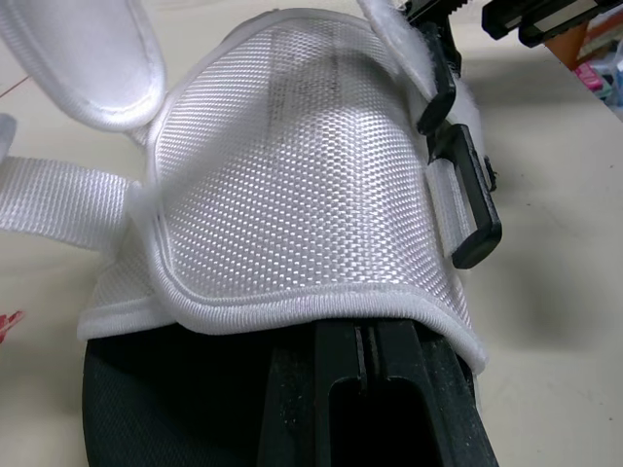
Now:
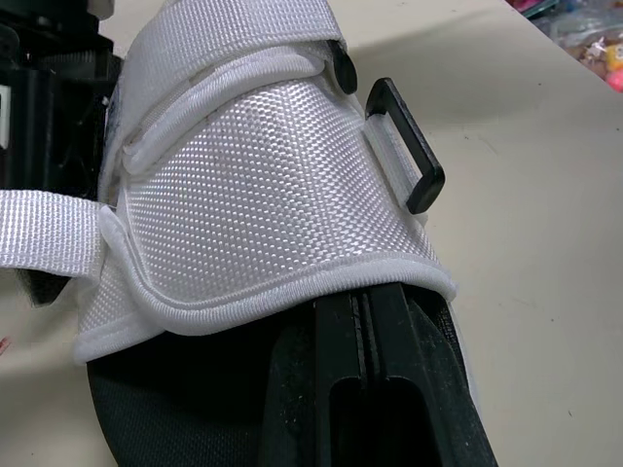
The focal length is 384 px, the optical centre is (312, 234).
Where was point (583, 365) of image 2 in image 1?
out of view
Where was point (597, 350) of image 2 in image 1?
out of view
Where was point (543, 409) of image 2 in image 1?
out of view
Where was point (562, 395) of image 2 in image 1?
out of view
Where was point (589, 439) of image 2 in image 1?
out of view
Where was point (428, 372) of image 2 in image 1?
on the gripper
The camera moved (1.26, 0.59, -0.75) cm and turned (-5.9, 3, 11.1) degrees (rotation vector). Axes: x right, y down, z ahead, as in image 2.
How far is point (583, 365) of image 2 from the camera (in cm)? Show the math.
In image 1: out of view, so can't triangulate
Estimated depth ≈ 9.3 cm
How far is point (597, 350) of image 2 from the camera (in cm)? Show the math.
In image 1: out of view, so can't triangulate
Estimated depth ≈ 9.4 cm
